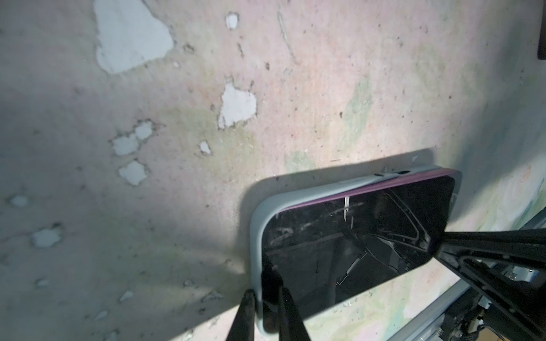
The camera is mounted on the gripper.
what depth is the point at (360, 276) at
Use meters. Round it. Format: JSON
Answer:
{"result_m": 0.12}
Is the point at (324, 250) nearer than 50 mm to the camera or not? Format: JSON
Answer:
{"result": false}
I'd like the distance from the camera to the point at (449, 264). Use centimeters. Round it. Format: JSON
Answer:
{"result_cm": 13}
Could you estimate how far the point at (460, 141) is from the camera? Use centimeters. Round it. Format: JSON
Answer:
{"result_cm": 15}
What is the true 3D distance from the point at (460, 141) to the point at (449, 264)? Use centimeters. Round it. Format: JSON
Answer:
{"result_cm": 9}
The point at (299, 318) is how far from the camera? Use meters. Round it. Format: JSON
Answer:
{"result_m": 0.07}
